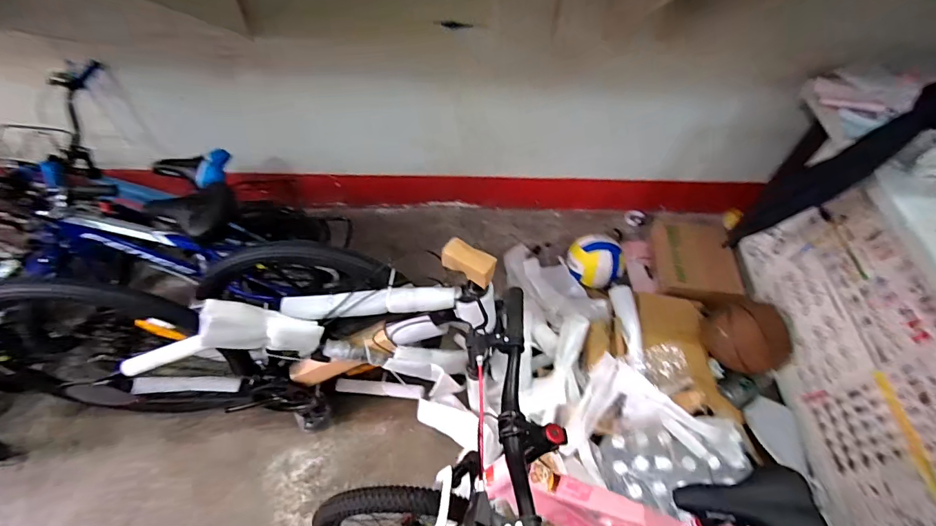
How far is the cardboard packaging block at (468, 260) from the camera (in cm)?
96.6
